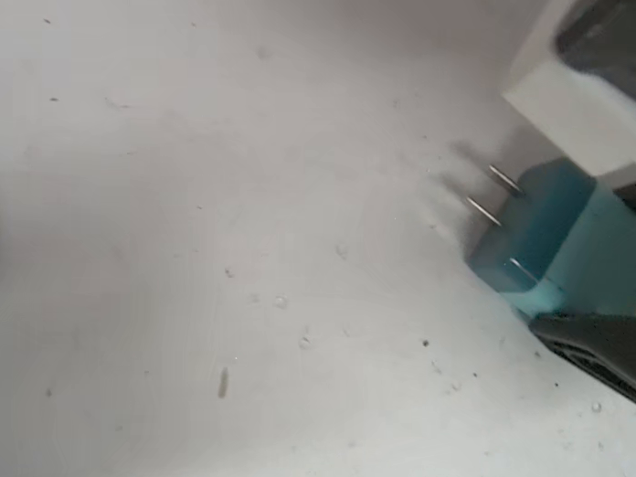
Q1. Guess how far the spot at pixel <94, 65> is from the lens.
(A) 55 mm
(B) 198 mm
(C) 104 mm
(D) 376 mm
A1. (B)

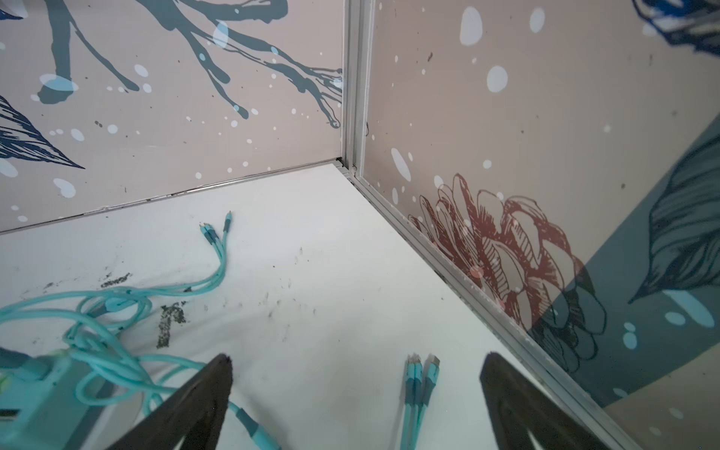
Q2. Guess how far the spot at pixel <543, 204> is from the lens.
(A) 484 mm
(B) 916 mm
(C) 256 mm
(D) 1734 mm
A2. (C)

